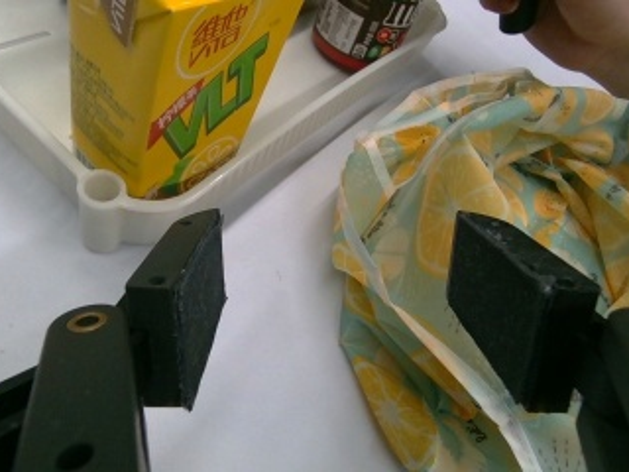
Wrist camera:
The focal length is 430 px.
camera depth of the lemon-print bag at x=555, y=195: 0.34 m.
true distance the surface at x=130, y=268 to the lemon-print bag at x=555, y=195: 0.31 m.
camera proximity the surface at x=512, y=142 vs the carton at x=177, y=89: The carton at x=177, y=89.
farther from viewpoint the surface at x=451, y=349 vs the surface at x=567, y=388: The surface at x=451, y=349.
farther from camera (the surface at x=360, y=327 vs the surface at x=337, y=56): The surface at x=337, y=56.
